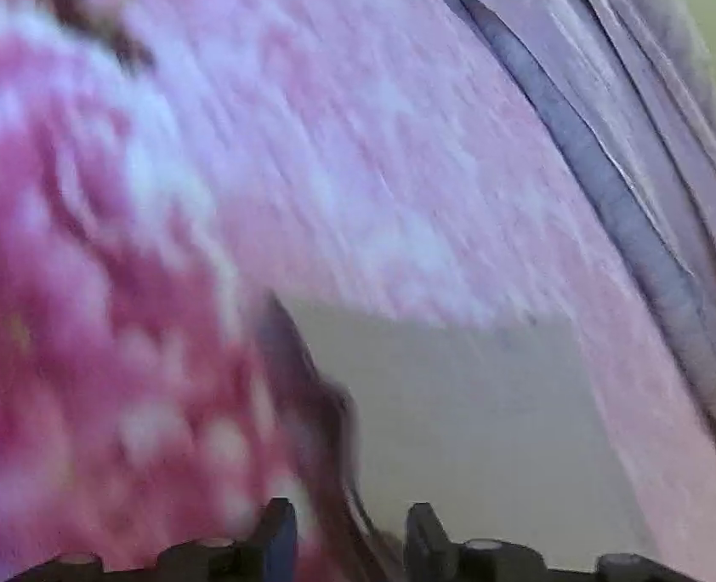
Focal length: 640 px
The pink flowered blanket located at (36, 206) appears at a camera distance of 13 centimetres.
The surface at (13, 226) appears at a camera distance of 13 centimetres.
The lilac duvet located at (656, 104) appears at a camera distance of 72 centimetres.
The surface at (577, 272) appears at a camera distance of 58 centimetres.
The surface at (554, 299) appears at a camera distance of 48 centimetres.
The surface at (686, 442) appears at a camera distance of 72 centimetres.
